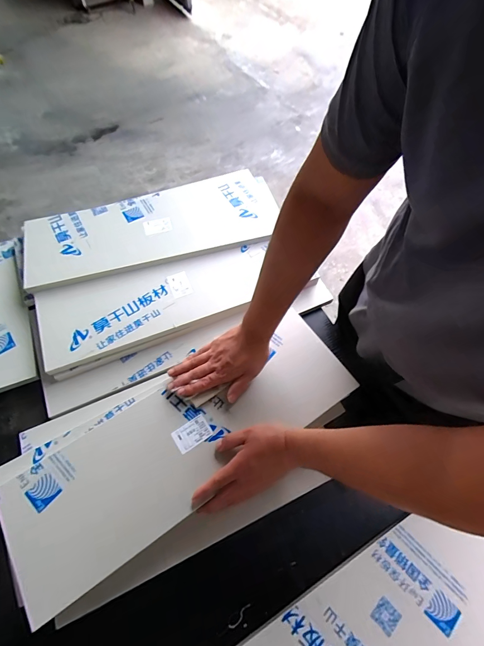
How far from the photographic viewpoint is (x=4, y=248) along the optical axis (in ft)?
2.45

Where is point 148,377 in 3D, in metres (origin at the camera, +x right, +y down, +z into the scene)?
(-0.185, 0.107, 0.630)

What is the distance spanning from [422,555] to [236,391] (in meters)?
0.38

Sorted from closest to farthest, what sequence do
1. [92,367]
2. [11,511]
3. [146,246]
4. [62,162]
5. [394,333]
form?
[394,333], [11,511], [92,367], [146,246], [62,162]

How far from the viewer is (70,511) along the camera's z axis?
47.0 centimetres

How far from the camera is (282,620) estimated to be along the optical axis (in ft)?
1.51

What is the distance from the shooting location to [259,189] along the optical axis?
78.4 centimetres

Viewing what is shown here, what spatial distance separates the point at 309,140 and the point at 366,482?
2081mm

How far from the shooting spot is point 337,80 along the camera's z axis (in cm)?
221.2

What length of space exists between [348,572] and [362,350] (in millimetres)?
347

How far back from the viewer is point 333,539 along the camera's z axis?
52.0cm

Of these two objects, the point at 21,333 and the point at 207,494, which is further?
the point at 21,333

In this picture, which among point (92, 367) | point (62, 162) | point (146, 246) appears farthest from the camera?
point (62, 162)

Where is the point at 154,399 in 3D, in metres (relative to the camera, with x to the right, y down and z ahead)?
(-0.152, 0.132, 0.556)

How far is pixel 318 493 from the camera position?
0.55 meters

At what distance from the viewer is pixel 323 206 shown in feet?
1.40

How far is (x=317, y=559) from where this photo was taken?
0.51 metres

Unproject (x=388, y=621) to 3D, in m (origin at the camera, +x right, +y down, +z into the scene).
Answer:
(0.212, 0.430, 0.462)

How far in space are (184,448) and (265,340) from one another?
217mm

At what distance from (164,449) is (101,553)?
153 mm

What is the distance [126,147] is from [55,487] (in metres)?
1.88

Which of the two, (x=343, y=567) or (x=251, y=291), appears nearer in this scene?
(x=343, y=567)
